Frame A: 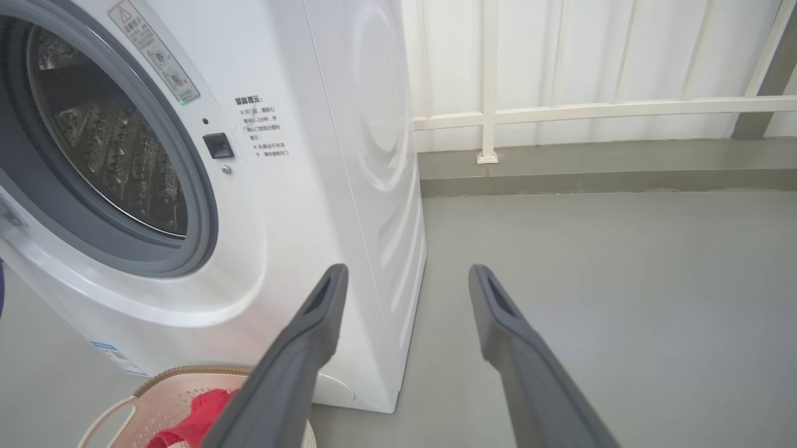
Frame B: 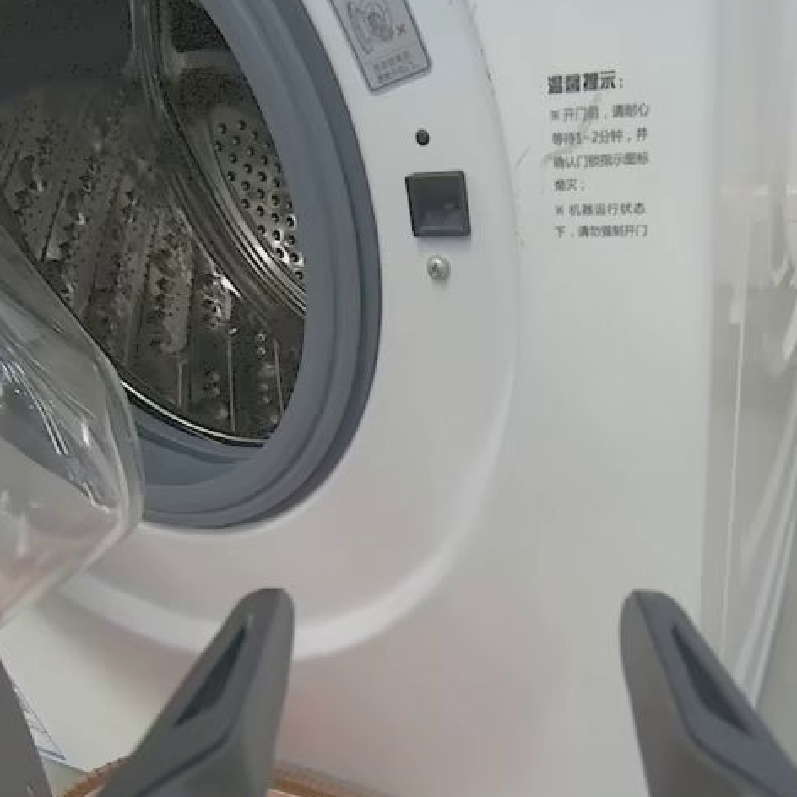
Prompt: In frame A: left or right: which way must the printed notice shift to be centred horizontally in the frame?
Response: right

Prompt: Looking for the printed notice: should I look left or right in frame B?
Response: right

